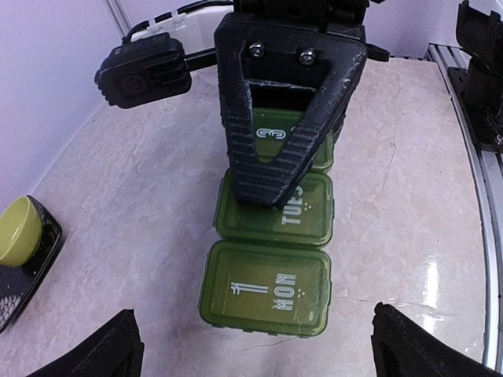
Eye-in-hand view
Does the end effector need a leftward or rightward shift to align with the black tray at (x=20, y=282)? Should be left.
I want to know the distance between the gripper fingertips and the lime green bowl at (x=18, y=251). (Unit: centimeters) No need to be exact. Approximately 36 centimetres.
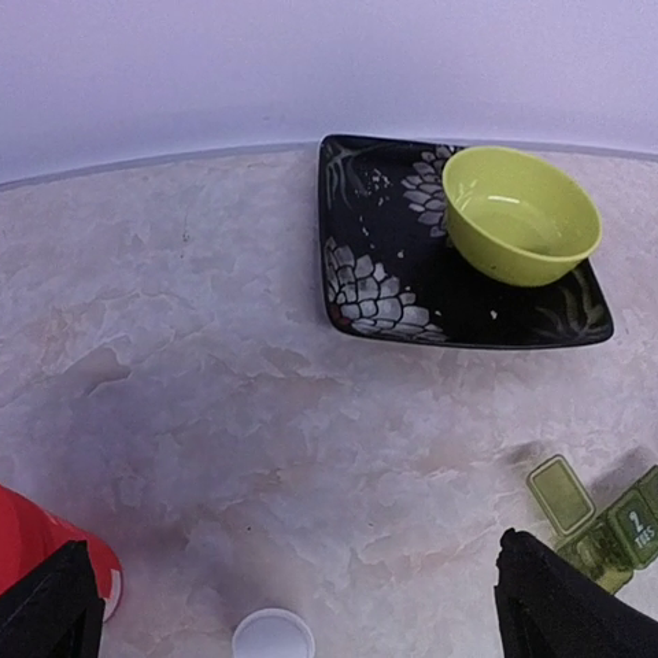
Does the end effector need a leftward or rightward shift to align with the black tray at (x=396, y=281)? Should be right.
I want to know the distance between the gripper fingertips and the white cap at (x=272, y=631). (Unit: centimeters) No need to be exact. Approximately 8 centimetres.
